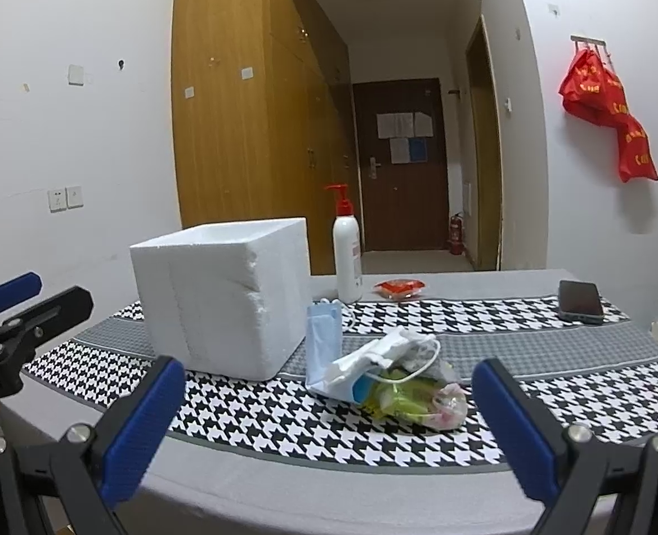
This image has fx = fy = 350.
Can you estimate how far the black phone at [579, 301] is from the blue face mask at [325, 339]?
41.8 cm

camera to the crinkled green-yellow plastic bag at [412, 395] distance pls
27.2 cm

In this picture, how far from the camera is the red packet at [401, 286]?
58.1 cm

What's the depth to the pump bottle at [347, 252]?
56.7 cm

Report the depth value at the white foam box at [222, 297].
35.1 cm

